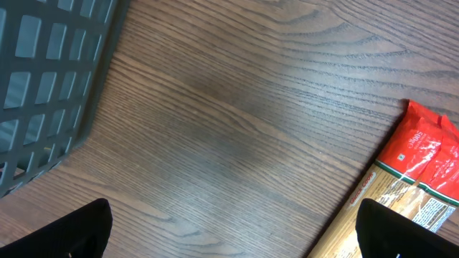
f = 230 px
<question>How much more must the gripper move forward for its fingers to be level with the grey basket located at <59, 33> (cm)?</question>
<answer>10.7 centimetres.</answer>
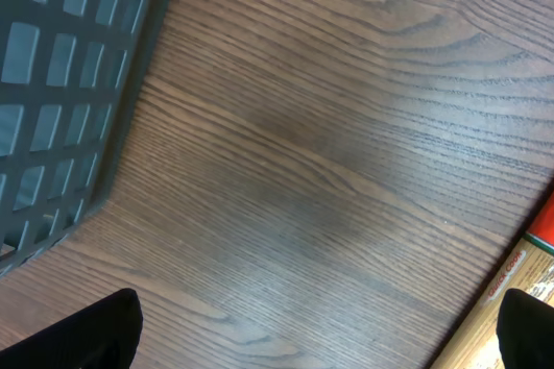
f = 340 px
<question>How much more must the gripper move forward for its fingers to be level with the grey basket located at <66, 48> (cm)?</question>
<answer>10.7 centimetres.</answer>
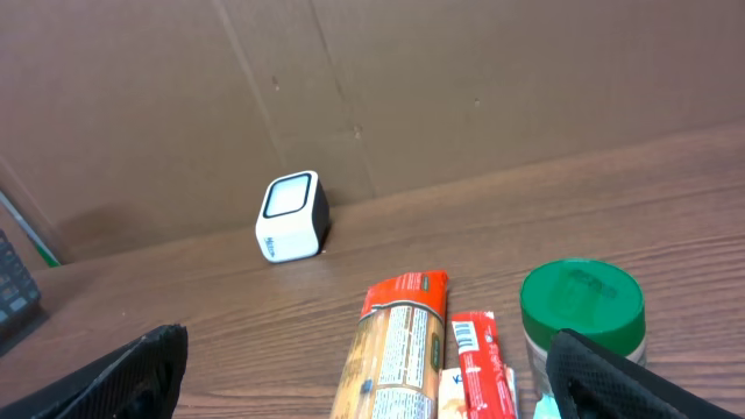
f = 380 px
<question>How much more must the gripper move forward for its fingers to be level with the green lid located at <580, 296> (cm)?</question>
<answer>10.9 centimetres.</answer>
